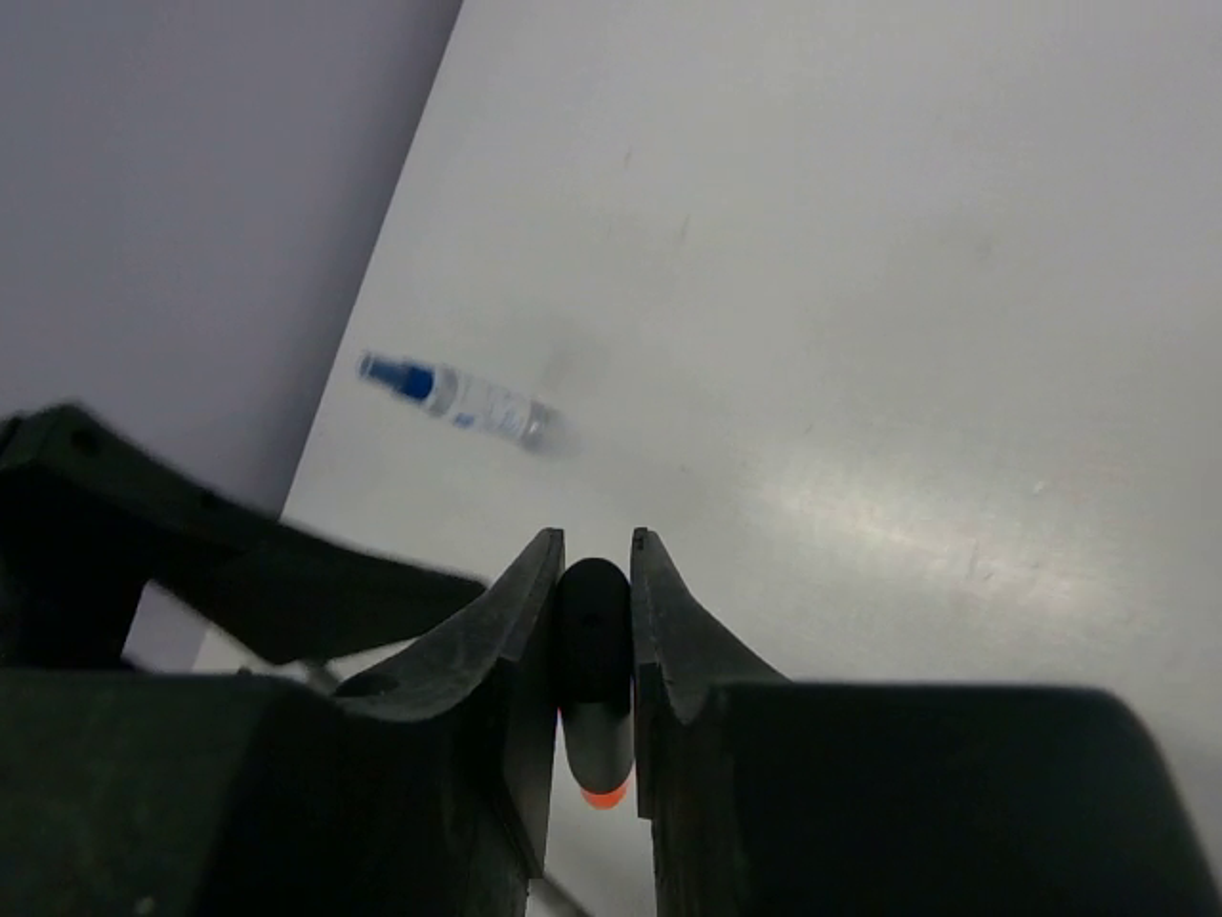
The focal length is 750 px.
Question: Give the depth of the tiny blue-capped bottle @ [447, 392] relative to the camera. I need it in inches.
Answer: around 17.3in

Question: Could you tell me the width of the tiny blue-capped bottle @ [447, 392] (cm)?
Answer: around 3.0cm

